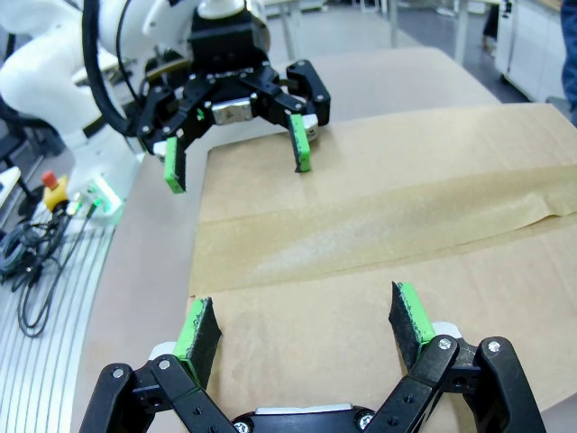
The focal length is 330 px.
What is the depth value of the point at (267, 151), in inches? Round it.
Approx. 10 inches

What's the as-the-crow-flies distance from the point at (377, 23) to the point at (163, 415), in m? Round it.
Approx. 3.92 meters

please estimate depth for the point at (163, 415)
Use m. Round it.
Approx. 0.23 meters

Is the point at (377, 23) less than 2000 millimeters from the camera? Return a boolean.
False

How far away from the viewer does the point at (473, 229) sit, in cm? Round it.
Approx. 17 centimeters

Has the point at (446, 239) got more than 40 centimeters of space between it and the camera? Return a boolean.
False

